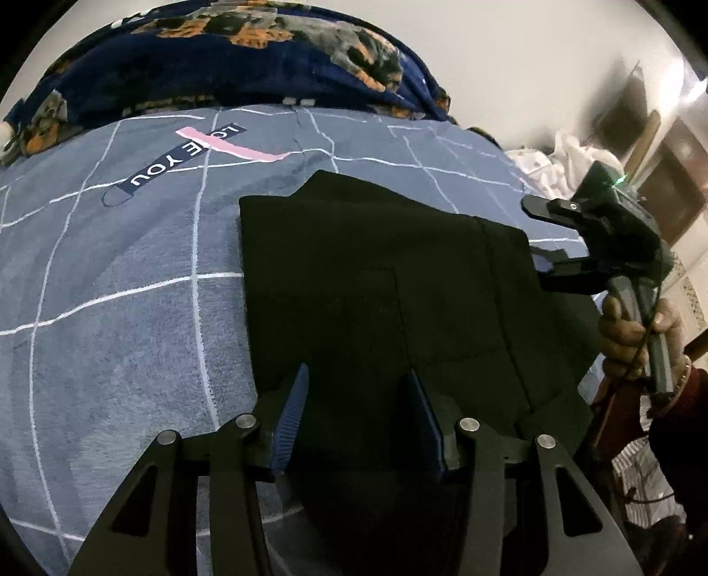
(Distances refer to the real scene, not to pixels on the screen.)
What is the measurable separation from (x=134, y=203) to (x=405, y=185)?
255mm

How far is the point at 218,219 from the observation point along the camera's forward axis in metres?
0.162

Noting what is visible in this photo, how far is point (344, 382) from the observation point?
0.124 m

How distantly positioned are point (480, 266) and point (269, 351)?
0.144 metres

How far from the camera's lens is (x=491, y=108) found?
64.1cm

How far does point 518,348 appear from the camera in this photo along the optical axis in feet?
0.504

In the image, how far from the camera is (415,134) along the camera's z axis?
1.224ft

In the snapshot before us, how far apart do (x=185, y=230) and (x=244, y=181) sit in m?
0.068

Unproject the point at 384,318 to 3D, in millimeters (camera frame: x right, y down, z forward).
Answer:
(15, 10, 142)

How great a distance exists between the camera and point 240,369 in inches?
4.72

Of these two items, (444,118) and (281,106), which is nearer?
(281,106)

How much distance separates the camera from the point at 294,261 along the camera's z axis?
0.148 meters

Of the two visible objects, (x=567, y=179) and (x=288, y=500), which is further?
(x=567, y=179)

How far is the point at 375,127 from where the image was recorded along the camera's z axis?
0.336 meters

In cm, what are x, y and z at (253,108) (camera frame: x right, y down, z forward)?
(-12.9, -24.2, 26.5)

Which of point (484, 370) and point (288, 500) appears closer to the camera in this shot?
point (288, 500)

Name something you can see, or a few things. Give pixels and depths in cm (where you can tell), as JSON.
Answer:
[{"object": "blue-grey bedsheet", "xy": [111, 310]}, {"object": "dark blue blanket", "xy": [248, 62]}, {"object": "black pants", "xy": [381, 284], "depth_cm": 15.1}]

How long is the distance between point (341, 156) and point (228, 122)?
14.0 cm
